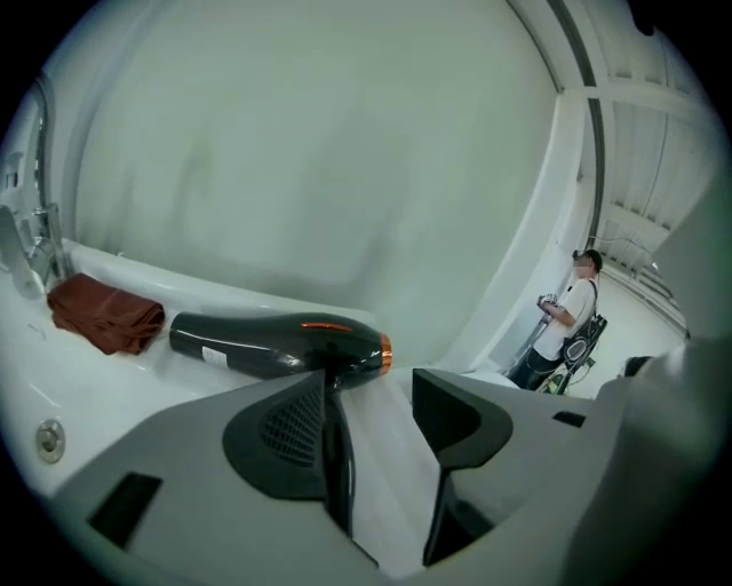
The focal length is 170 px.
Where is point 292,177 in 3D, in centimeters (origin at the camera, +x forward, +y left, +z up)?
(29.4, 14.6, 22.4)

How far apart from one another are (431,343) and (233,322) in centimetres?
85.3

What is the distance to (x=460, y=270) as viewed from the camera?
644mm

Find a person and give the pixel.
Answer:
[566,321]

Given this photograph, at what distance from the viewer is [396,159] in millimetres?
353

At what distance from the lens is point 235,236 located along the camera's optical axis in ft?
0.978

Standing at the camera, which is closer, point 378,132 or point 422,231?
point 378,132

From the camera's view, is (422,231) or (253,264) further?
(422,231)

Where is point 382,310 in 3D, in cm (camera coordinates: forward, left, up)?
(56.1, -5.5, -6.7)

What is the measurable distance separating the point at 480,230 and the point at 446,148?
0.352 metres

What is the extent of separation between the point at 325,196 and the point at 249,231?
0.175 meters

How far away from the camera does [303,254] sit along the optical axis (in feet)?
1.240

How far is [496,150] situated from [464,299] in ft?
2.124

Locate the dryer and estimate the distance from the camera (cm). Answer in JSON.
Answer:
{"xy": [275, 342], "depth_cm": 15.1}

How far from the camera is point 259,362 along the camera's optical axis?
0.470 feet

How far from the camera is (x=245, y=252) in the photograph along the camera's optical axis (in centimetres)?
32.1

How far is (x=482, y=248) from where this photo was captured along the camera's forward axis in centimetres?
64.4

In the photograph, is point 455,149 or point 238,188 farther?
point 455,149

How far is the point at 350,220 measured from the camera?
38.5 centimetres
